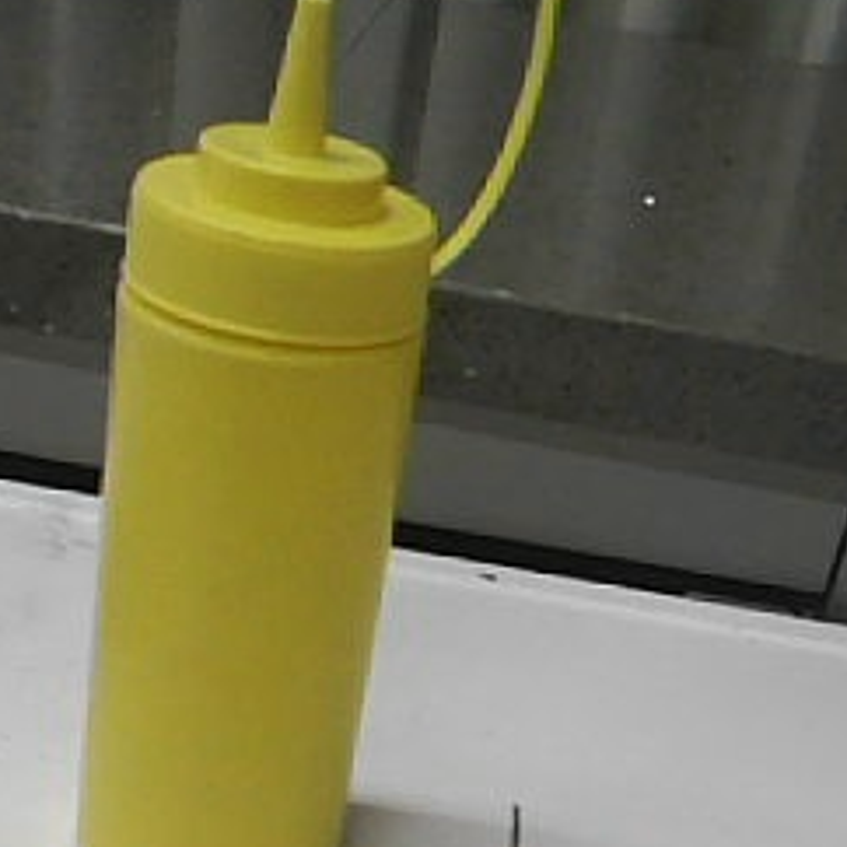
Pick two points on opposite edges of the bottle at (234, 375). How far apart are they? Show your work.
Physical span ≈ 6.1 cm
Edge pixels: (118, 342), (411, 425)
Span in pixels = √((411 - 118)² + (425 - 342)²) = 305 px
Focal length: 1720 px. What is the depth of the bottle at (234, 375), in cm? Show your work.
Depth = focal length · physical span / span in pixels = 1720 · 6.1 / 305 = 34.4 cm
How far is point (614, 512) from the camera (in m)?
0.595
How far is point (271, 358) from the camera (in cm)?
32.7
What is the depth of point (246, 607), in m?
0.354
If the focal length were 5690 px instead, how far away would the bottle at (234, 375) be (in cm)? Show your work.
Depth = focal length · physical span / span in pixels = 5690 · 6.1 / 305 = 113.8 cm
